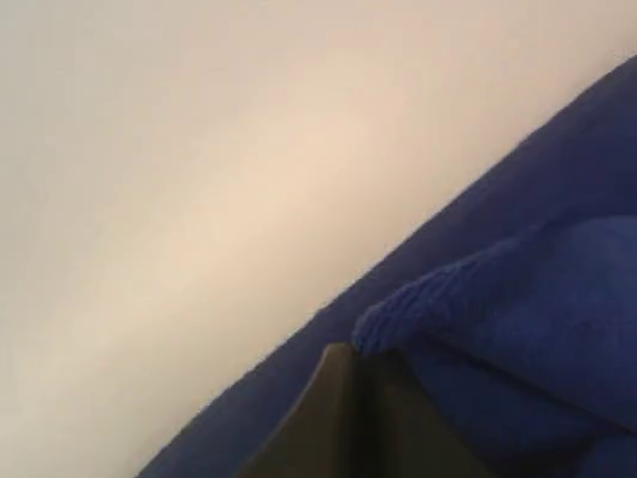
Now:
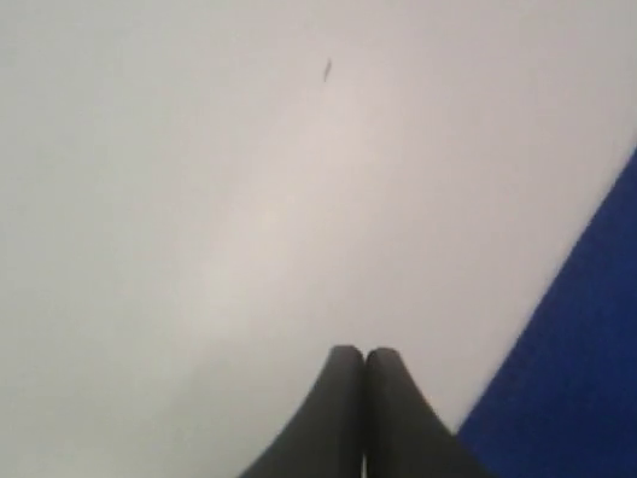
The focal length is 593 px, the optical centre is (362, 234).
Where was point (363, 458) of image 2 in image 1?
on the gripper
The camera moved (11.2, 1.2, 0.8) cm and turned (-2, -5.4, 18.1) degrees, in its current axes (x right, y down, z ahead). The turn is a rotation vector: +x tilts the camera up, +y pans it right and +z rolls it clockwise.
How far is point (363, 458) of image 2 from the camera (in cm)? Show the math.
Same point in image 1: it moves with the camera, so can't triangulate
Depth ≈ 9.9 cm
